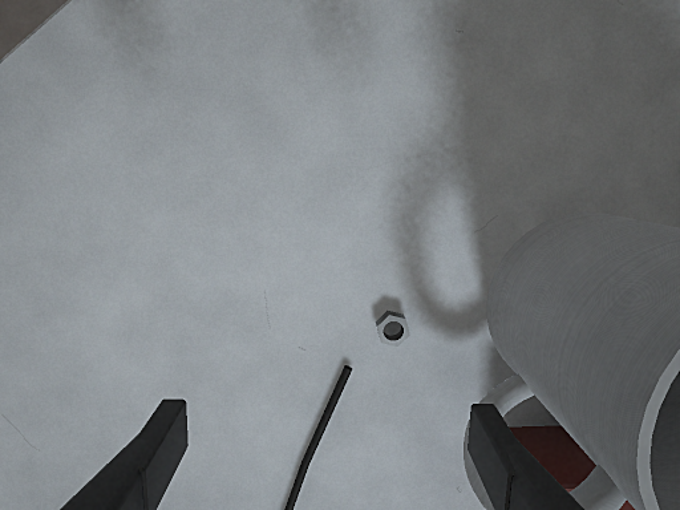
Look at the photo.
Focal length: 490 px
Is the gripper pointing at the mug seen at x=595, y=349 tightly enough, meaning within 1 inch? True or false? False.
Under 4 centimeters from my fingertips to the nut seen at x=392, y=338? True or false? False.
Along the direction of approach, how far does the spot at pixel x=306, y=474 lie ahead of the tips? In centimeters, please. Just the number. 9.6
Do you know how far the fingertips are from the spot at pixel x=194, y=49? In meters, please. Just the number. 0.152
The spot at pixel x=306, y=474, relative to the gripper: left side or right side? left
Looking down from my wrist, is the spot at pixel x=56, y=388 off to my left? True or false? True.
